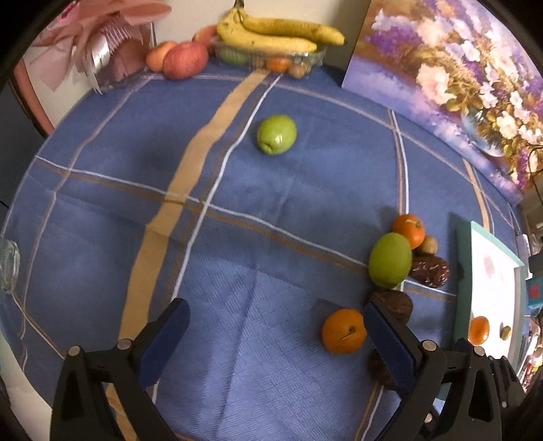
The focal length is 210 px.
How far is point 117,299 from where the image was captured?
137mm

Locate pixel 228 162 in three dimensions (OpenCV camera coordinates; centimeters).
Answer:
(-4.5, -7.4, 19.0)

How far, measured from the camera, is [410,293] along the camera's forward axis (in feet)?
0.563

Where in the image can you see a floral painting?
[458,78]

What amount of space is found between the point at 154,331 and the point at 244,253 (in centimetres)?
10.1

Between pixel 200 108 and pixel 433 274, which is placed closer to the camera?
pixel 433 274

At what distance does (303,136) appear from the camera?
0.213 m

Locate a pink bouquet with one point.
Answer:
(102, 44)

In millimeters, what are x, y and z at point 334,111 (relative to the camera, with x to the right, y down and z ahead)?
(83, -174, 238)

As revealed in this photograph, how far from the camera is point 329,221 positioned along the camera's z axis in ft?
0.600

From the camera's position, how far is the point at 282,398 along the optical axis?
13.1 centimetres

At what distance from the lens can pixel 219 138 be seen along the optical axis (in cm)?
19.8

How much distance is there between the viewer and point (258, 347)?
14.3cm

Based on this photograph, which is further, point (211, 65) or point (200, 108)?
point (211, 65)

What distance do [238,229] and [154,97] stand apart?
25.8 cm

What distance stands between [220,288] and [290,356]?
0.076 metres

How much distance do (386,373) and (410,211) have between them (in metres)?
0.172

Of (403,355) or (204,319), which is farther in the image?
(204,319)

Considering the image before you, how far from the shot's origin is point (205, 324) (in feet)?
0.472

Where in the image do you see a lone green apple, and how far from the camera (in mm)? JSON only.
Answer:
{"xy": [277, 135], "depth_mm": 179}
